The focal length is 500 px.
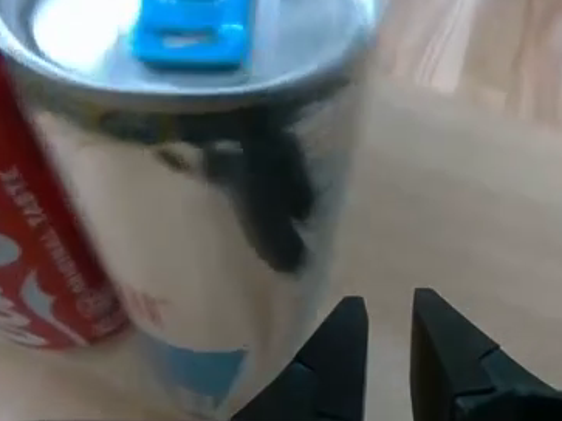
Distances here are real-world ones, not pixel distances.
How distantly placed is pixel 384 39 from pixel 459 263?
225 millimetres

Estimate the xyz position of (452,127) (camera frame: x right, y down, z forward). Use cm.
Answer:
(8.9, -4.3, 25.5)

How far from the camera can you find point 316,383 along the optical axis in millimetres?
65

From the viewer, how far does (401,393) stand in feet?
0.555

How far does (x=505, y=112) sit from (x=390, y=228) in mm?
172

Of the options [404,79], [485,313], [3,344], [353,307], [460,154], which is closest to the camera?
[353,307]

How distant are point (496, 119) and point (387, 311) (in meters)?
0.135

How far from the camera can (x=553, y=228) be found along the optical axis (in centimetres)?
21.7

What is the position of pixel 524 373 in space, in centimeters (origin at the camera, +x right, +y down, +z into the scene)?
(3.4, 2.3, 6.6)

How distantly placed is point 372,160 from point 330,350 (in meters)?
0.173

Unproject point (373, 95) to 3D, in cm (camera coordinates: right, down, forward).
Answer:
(5.0, -6.1, 26.8)

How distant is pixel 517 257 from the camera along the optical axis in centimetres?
20.7

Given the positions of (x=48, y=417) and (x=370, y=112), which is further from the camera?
(x=370, y=112)

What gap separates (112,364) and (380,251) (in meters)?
0.110

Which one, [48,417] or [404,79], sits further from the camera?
[404,79]

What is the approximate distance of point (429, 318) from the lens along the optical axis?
0.088m

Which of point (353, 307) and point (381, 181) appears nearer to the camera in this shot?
point (353, 307)

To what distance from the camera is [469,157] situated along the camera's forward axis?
24.3cm

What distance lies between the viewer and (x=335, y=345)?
7.7cm

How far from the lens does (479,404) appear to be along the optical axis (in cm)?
6.4

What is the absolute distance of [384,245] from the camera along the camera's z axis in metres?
0.209

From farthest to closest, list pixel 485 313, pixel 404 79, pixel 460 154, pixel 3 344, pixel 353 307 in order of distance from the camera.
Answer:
pixel 404 79 → pixel 460 154 → pixel 3 344 → pixel 485 313 → pixel 353 307

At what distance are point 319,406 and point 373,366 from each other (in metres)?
0.124
